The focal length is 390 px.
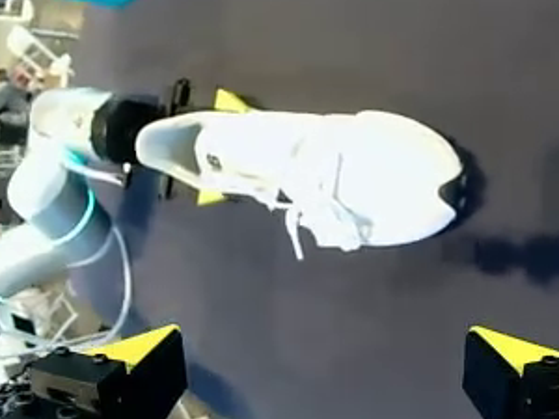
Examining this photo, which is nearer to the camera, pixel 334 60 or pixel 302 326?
pixel 334 60

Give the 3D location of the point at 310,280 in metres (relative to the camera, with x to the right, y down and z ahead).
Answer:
(0.030, 0.070, 0.383)

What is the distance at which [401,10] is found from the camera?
295 millimetres

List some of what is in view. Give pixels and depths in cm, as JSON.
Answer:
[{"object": "shoe", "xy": [300, 166], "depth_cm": 27.5}]

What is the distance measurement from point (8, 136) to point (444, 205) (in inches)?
157.70

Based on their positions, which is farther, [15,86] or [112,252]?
[15,86]

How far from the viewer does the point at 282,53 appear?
15.23 inches

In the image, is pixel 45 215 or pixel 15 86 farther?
pixel 15 86

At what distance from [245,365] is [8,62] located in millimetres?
2821

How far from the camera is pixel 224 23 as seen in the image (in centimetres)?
44.6

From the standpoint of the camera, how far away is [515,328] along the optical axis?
0.253 metres

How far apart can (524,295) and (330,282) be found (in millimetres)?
179

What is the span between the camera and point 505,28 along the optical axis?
0.783 ft

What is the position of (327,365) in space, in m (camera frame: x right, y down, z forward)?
(0.045, 0.161, 0.377)

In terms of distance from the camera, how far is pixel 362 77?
328 millimetres

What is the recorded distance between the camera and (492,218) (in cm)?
26.3

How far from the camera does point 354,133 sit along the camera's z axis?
26.0 centimetres

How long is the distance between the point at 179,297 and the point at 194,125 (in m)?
0.283
